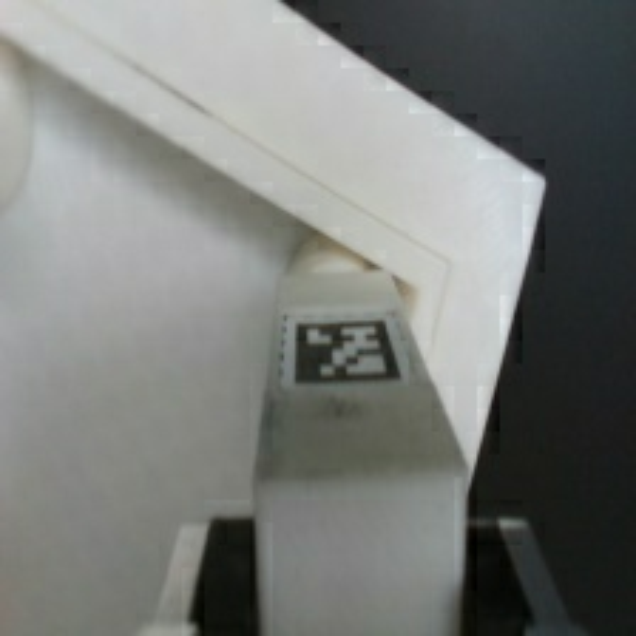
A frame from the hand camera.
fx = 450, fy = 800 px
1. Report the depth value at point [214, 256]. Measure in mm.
150mm.
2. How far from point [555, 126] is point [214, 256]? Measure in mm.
116mm.
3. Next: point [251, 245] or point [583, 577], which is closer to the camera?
Point [251, 245].
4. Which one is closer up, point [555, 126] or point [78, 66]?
Point [78, 66].
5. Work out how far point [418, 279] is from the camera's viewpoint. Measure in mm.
127mm.
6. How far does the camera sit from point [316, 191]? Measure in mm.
121mm.
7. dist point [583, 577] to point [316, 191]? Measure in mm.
142mm.
